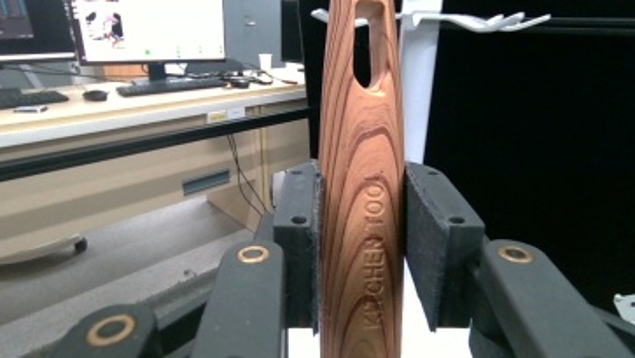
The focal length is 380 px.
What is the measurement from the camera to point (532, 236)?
47.97 inches

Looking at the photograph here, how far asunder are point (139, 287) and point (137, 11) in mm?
1106

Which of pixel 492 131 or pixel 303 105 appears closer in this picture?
pixel 492 131

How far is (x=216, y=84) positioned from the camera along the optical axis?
1.635 metres

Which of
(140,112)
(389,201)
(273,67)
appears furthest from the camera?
(273,67)

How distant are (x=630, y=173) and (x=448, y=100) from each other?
0.543 m

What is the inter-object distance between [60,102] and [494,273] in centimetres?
157.5

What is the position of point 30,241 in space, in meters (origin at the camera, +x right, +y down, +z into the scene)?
(-0.923, 0.203, 1.227)

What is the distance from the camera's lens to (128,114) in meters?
1.277

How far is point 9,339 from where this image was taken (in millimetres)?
1298

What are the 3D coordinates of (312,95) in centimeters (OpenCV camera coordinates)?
(-2.0, -32.1, 144.9)

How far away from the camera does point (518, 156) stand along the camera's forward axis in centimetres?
117.1

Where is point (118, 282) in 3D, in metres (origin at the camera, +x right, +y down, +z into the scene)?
(-0.820, 0.424, 1.569)

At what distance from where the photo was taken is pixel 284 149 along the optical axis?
1782 millimetres

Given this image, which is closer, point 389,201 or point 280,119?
point 389,201

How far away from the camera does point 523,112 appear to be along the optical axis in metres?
1.119

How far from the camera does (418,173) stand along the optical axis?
0.101m

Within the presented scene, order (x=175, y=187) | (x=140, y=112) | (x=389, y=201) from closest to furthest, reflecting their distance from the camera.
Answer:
(x=389, y=201)
(x=140, y=112)
(x=175, y=187)

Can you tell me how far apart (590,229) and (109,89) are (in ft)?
5.796

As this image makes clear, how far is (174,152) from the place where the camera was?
1.439m

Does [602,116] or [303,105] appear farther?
[303,105]

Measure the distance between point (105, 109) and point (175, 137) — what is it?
0.373m

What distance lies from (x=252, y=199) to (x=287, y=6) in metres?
1.118
